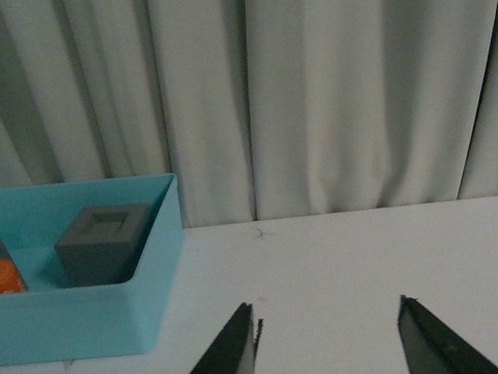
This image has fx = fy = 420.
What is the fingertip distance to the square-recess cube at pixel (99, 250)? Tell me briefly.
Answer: roughly 42.5 cm
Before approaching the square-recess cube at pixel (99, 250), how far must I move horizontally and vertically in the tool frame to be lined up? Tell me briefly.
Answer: You'd move 21.0 cm left and 19.9 cm down.
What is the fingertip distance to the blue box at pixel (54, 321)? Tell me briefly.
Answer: roughly 37.5 cm
